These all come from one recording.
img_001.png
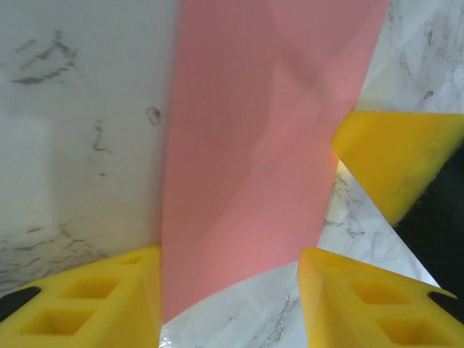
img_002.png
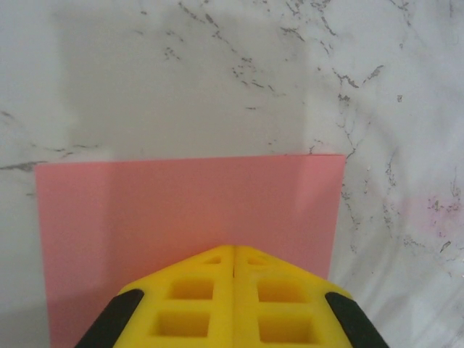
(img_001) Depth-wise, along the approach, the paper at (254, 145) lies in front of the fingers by 2.6 cm.
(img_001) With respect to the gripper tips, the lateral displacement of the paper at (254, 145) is 0.7 cm to the right.
